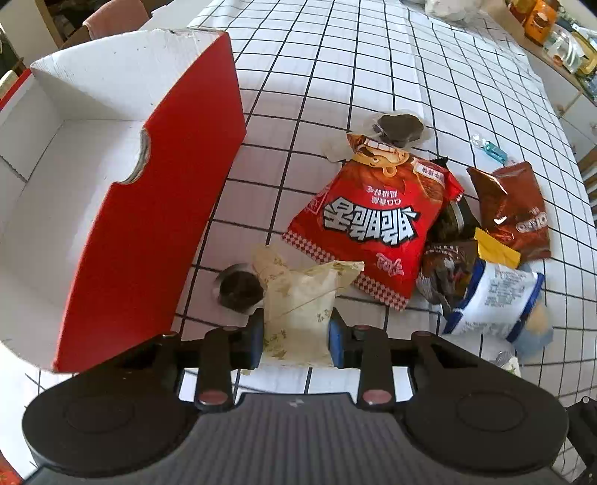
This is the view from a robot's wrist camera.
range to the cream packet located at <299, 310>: 5 in
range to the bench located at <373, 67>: 11 in
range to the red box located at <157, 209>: 5 in
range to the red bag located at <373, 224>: 7 in
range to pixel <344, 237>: 7 in
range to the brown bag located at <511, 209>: 7 in
